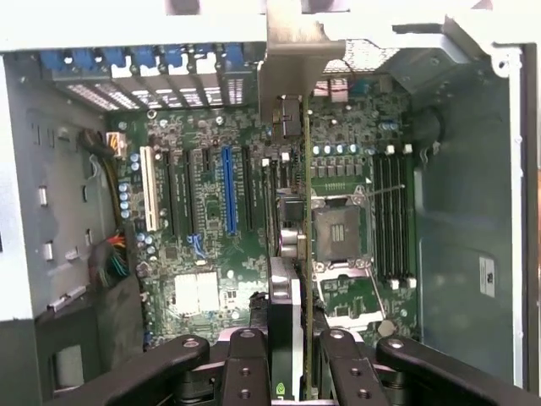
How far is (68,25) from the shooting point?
0.193 metres

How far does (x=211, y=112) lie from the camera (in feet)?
1.150

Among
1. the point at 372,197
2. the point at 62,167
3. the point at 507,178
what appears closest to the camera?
the point at 507,178

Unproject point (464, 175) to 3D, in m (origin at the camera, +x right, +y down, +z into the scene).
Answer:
(0.167, -0.027, 0.283)

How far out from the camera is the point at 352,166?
1.192 ft

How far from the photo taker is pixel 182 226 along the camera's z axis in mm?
353

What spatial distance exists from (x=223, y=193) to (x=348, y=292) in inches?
6.99

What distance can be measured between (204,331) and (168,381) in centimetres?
28.9

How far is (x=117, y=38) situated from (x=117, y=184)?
18.0cm

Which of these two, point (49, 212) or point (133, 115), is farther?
point (133, 115)

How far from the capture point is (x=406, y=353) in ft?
0.312

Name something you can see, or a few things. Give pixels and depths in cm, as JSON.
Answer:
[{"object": "card", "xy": [286, 321], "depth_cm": 11.9}]

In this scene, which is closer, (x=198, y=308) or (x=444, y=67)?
(x=444, y=67)

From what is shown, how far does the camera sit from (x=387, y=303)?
379mm

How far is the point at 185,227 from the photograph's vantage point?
0.353 metres

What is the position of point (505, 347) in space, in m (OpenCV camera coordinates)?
(0.174, 0.104, 0.243)

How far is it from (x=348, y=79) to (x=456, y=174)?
13.8cm

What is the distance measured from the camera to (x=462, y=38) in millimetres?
224
